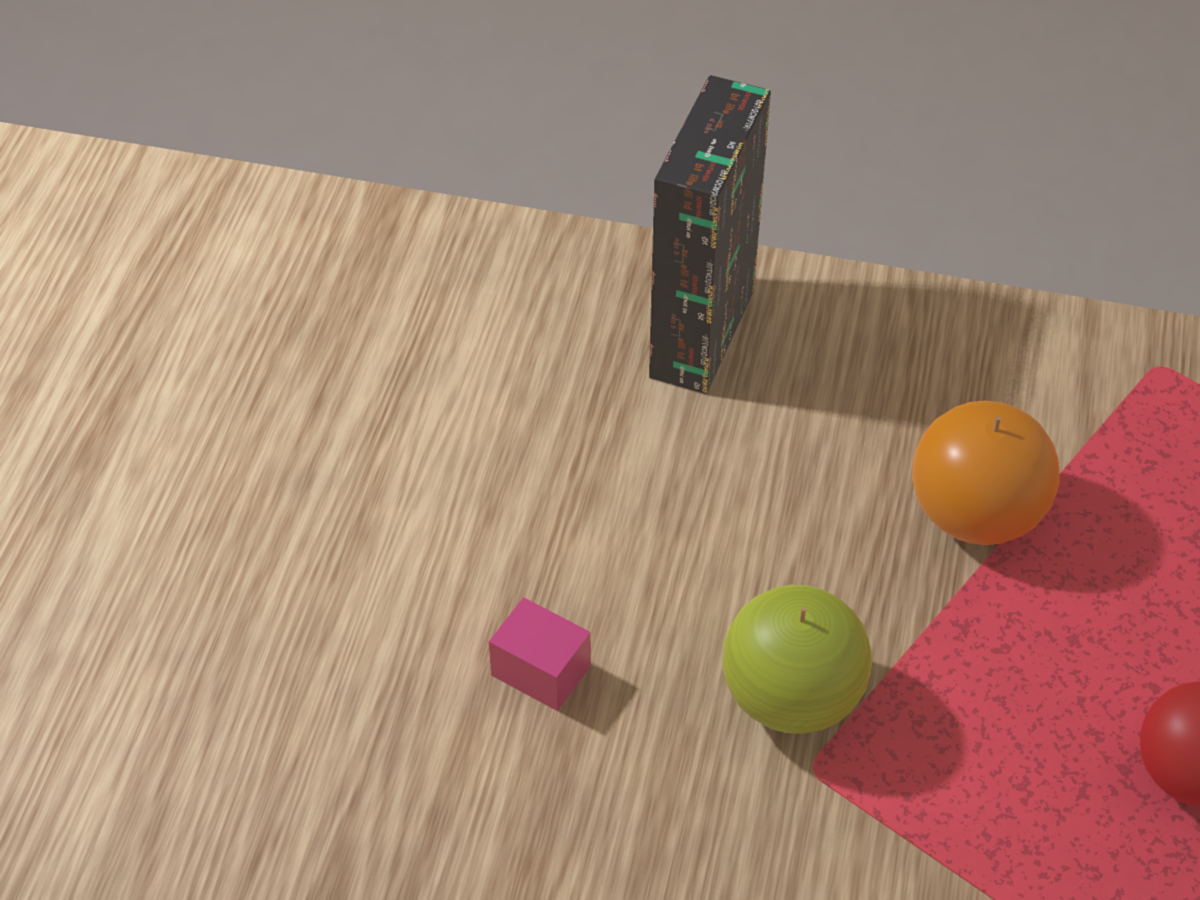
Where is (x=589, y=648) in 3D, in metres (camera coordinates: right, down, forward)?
(-0.006, 0.105, 1.071)

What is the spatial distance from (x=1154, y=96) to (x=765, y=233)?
595 mm

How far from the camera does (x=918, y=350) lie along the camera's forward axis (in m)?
1.229

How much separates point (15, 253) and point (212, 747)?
0.397 metres

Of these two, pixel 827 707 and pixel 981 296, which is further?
pixel 981 296

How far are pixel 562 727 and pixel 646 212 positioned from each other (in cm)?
158.4

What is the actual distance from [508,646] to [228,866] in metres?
0.179

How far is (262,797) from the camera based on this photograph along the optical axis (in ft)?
3.401

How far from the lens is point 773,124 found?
268.3 cm

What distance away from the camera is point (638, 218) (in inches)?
101.27

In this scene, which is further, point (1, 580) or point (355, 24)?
point (355, 24)

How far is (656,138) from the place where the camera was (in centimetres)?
266.6

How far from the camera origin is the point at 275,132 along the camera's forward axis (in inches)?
105.28

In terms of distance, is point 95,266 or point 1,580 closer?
point 1,580

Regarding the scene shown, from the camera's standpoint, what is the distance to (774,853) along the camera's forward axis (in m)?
1.016

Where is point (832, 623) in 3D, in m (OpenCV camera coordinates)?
(0.117, 0.087, 1.019)

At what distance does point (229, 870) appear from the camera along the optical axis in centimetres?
101.1

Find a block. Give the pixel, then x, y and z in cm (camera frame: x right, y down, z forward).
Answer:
(540, 653), at (-3.1, 10.6, 105.2)
